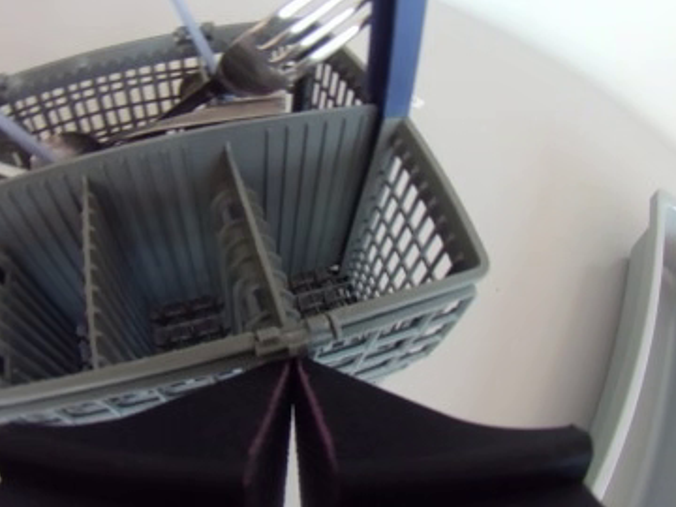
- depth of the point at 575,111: 41.3 centimetres.
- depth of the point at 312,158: 17.4 centimetres.
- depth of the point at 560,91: 43.2 centimetres.
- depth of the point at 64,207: 14.6 centimetres.
